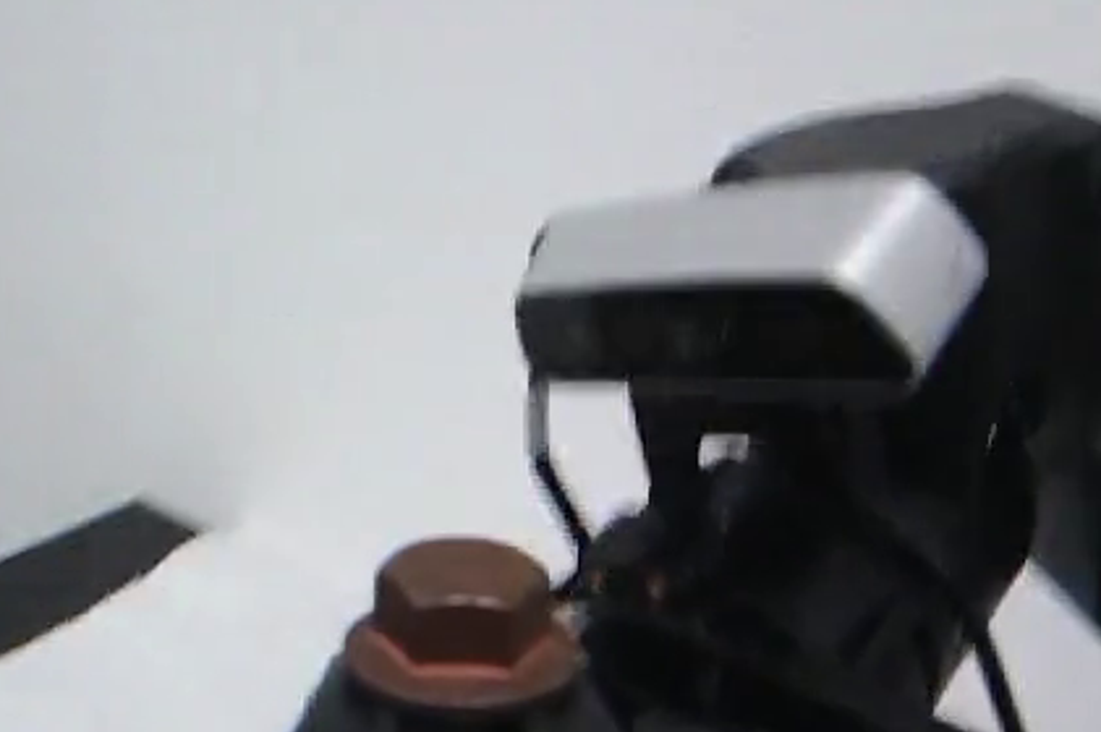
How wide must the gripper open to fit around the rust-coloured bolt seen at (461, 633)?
0.02 m
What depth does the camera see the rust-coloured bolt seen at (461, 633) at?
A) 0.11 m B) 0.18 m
A) 0.11 m
